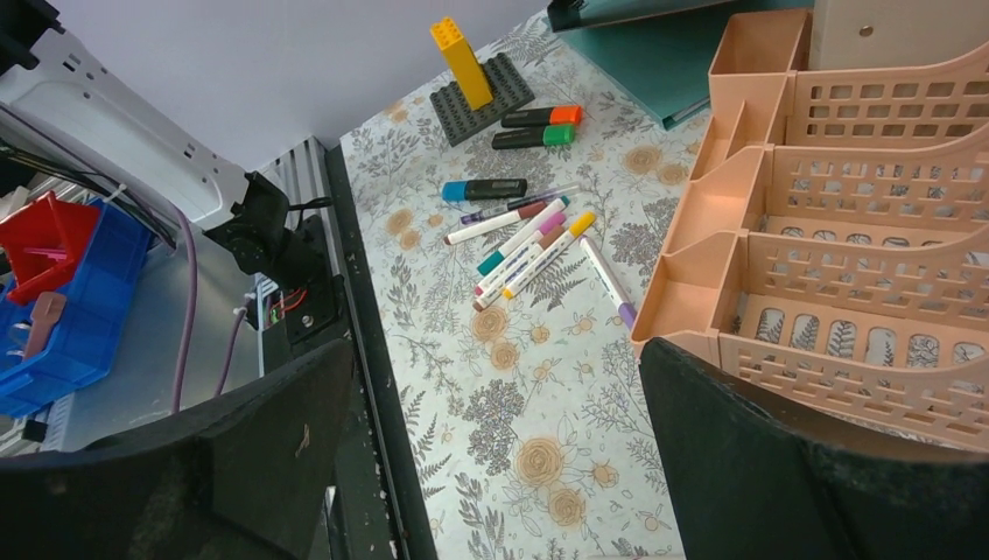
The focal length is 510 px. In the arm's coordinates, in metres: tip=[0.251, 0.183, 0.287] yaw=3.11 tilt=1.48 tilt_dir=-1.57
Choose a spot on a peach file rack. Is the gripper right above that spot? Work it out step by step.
Peach file rack: pixel (819, 285)
Going straight down, the gripper lands at: (652, 513)
Gap right in the image ≈ 0.149 m
Gap up in the image ≈ 0.136 m
Image right, in the arm's axes = (cos(yaw), sin(yaw)) = (cos(3.11), sin(3.11)) = (-1.000, 0.032)
Image up, in the arm's axes = (-sin(yaw), cos(yaw)) = (-0.032, -1.000)
Move = gap right × image right + gap up × image up = 0.149 × (-1.000, 0.032) + 0.136 × (-0.032, -1.000) = (-0.153, -0.131) m
Target = tip + move = (0.251, 0.183) + (-0.153, -0.131) = (0.098, 0.052) m
Distance to move = √((-0.153)² + (-0.131)²) = 0.201 m
Lined up (within 0.02 m)? 0.201 ≥ 0.02, so no
